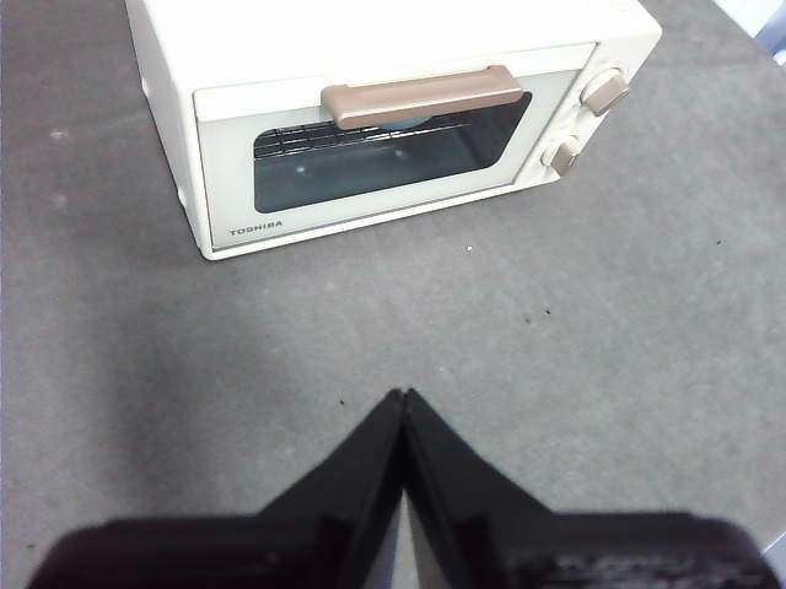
| gap fingertips the oven at pixel [370, 117] | 25.2 centimeters |
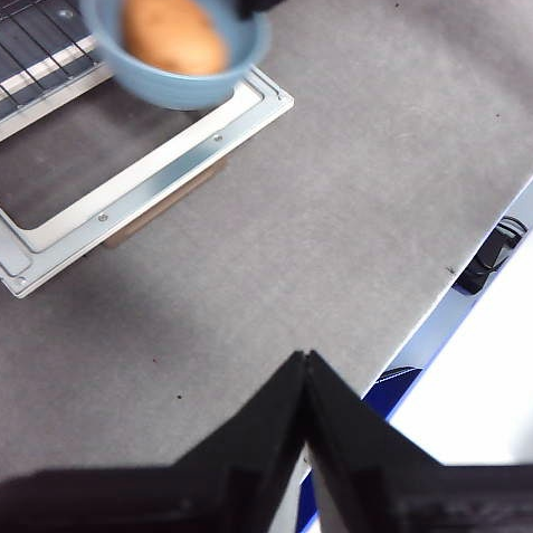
| gap fingertips the potato at pixel [173, 34] | 30.5 centimeters |
